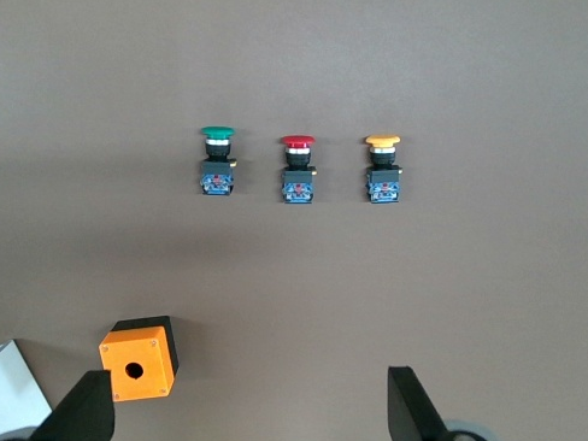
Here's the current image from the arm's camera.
- How far from the camera would you say the surface at x=215, y=46 is? Roughly is fine.
- 535 mm
- What is the depth value of the surface at x=224, y=239? Roughly is fine.
- 593 mm
- What depth would a depth sensor at the camera report for the surface at x=281, y=57? Roughly is fine.
- 540 mm
- Tell me the distance from the camera to the surface at x=77, y=344. Roughly is fine.
- 623 mm
- Tell me how far into the scene the surface at x=516, y=365 sits, measured from the camera. Roughly is fine.
- 648 mm
- the depth at the surface at x=146, y=231? Roughly is fine.
- 588 mm
